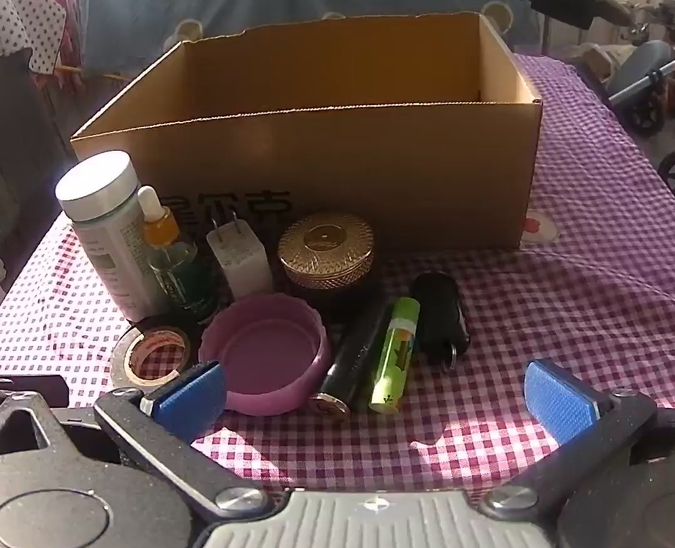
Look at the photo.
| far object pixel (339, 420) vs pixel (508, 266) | pixel (508, 266) |
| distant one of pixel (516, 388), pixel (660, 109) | pixel (660, 109) |
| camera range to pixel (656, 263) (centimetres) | 27.3 |
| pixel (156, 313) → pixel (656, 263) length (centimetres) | 34.2 |
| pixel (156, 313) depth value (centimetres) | 28.6 |
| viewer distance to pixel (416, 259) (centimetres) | 30.8 |
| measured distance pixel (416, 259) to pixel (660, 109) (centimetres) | 147.0 |
